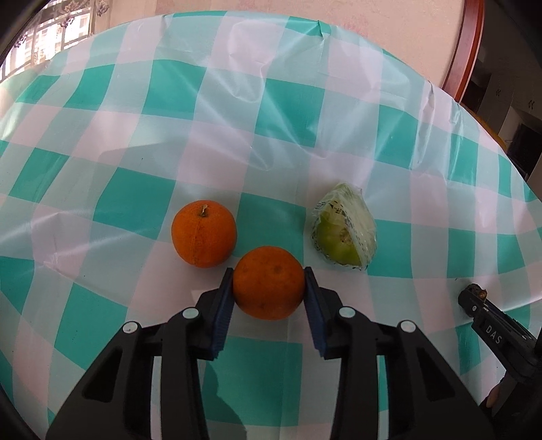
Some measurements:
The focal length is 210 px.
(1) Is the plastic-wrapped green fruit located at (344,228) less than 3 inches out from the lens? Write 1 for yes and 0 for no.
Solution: 0
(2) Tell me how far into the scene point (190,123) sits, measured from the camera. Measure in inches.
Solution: 6.3 inches
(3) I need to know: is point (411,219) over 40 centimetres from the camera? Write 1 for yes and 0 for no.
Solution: 0
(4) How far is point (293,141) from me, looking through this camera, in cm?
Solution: 17.6 centimetres
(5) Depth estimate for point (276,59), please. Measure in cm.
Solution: 14.1 centimetres
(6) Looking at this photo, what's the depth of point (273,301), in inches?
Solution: 3.8 inches
